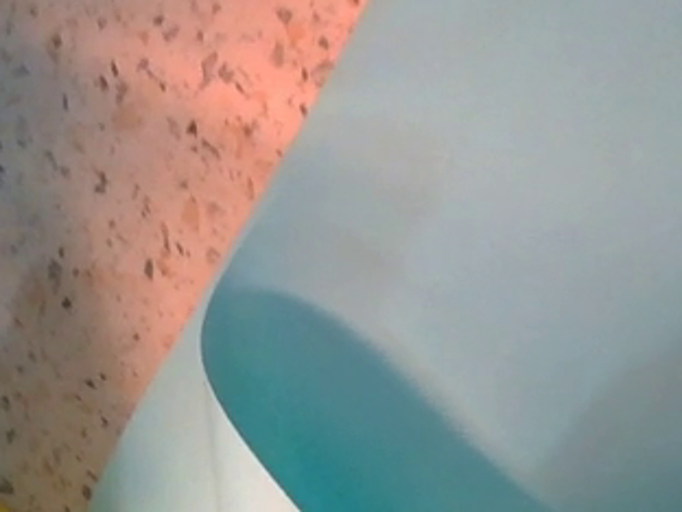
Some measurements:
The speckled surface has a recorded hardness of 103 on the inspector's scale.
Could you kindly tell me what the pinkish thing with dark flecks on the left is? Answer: It is a speckled surface that looks like terrazzo, perhaps a floor or countertop.
Estimate the camera's range to the spot seen at <663, 270>. In mm, please. Return JSON. Answer: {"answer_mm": 101}
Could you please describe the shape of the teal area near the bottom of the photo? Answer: It is a curved band with a rounded upper-left end.
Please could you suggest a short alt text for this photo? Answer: Close-up of a smooth pale surface over a speckled one
Which one is farther, camera-wise: the spot at pixel <549, 285> or the spot at pixel <7, 99>? Return JSON. Answer: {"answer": "spot at pixel <7, 99>"}
Find the depth of the spot at pixel <3, 53>. In mm, please. Return JSON. Answer: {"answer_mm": 155}
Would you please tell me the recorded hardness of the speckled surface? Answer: The recorded hardness of the speckled surface is 103 on the inspector's scale.
